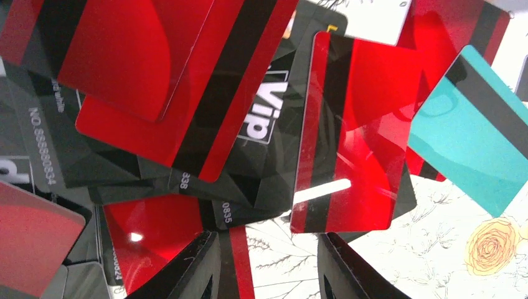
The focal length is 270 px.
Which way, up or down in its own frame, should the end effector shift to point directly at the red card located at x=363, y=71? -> Up
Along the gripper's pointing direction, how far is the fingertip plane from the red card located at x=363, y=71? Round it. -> About 5cm
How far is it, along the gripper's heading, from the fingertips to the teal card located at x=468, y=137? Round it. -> About 5cm
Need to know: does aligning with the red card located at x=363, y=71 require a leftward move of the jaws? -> No
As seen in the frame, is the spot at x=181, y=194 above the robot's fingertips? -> Yes
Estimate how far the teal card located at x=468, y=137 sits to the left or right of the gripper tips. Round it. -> 10cm to the right
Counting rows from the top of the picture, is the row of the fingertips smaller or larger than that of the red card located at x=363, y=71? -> Larger
